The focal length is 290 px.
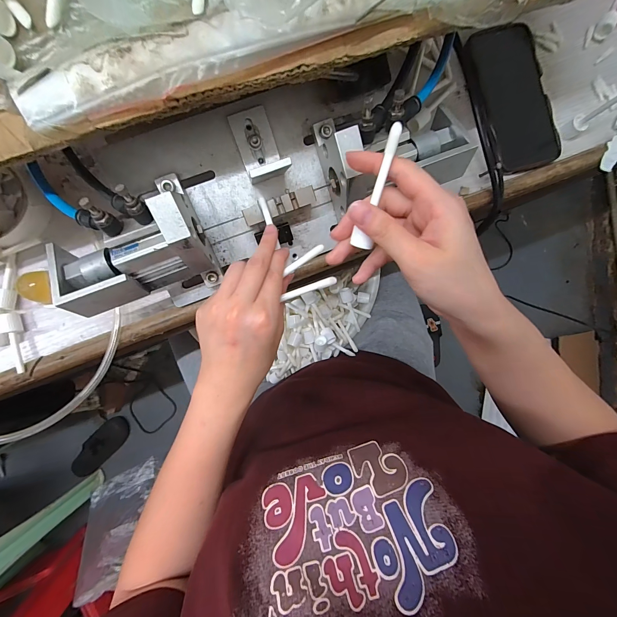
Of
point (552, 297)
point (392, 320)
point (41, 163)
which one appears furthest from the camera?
point (552, 297)

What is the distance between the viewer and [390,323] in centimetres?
48.8

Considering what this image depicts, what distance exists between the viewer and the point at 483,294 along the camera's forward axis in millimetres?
193

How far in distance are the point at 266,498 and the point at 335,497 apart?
0.162 feet

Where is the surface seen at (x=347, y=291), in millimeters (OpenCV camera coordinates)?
(65, -29, 484)

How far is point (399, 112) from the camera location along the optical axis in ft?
0.777

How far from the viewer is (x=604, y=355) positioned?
1.191 m

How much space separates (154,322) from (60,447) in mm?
1092

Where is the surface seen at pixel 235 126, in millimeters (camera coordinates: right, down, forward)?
(-68, -169, 271)

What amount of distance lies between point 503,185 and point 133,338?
1.503ft

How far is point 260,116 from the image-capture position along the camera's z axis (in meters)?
0.272

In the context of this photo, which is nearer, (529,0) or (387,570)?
(387,570)

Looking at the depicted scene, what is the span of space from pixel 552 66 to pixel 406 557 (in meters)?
0.549

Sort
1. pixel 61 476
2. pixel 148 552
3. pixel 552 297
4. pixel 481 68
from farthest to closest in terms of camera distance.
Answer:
pixel 552 297 → pixel 61 476 → pixel 481 68 → pixel 148 552

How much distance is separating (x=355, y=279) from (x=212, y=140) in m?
0.191

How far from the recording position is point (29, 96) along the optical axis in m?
0.181

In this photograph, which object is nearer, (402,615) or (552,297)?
(402,615)

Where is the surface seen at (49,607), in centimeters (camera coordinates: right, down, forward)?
(-67.2, 77.5, 75.8)

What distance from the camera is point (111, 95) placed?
18.3cm

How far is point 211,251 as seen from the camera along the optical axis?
0.305 m

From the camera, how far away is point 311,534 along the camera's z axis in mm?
184

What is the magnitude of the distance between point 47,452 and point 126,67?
1.327 meters
